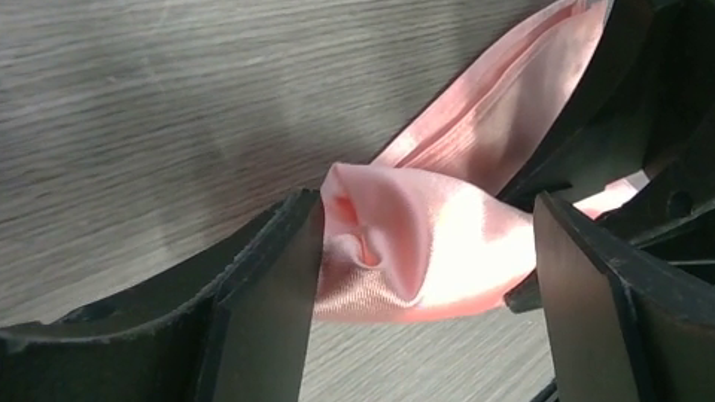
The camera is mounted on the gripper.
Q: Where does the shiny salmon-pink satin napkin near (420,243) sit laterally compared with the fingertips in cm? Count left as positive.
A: +0.2
